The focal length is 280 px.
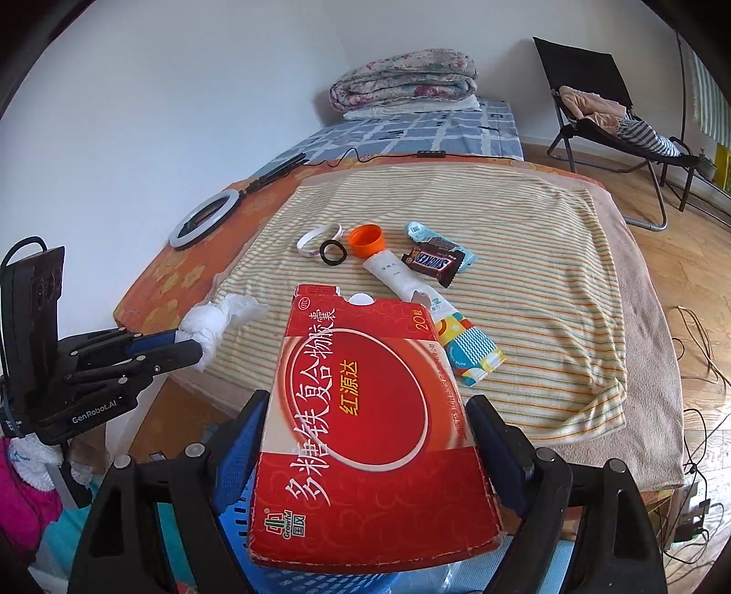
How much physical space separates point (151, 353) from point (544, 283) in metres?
0.38

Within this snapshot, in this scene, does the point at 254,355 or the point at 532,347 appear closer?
the point at 532,347

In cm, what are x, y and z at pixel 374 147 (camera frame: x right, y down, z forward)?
(2.3, -53.2, 76.7)

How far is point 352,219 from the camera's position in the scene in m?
0.42

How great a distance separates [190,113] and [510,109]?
1.36 metres

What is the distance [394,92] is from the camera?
1013 millimetres

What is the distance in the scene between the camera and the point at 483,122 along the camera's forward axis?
2.649ft

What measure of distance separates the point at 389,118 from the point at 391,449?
1401 millimetres

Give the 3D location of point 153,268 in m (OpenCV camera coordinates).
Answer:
(-0.617, -0.140, 0.631)

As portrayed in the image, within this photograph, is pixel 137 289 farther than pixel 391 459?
Yes

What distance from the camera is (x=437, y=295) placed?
27.8cm

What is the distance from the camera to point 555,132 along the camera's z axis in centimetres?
114.5

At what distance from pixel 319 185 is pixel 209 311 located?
1.488 feet

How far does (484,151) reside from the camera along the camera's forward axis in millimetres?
593

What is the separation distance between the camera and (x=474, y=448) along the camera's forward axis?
0.09m

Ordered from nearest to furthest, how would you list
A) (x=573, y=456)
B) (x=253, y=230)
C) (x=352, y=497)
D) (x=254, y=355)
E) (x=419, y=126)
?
(x=352, y=497) < (x=573, y=456) < (x=254, y=355) < (x=253, y=230) < (x=419, y=126)

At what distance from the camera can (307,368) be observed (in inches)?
4.47
